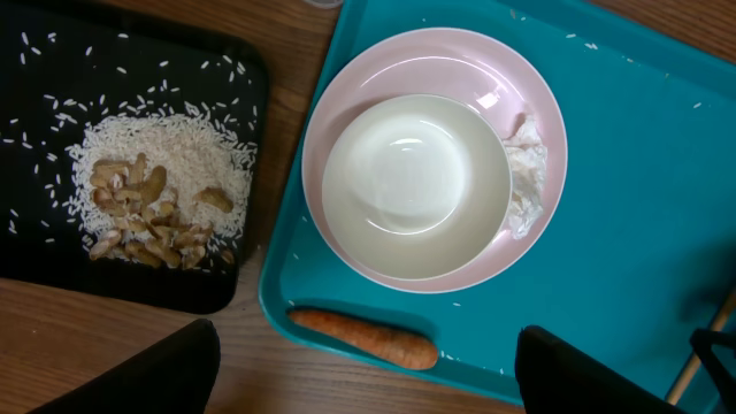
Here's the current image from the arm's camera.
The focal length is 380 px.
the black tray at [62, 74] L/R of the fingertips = left
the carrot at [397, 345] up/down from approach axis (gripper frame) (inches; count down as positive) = 6
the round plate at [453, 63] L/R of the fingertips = right
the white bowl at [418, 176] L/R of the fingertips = right
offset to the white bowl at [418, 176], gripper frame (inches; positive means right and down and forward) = [1, 1, 7]
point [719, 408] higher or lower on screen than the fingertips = lower
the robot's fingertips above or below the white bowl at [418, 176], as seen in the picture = below
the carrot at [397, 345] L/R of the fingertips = right
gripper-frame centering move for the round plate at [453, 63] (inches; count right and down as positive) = [2, -2]
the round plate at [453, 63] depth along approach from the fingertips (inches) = 8
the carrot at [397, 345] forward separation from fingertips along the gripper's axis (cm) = 14
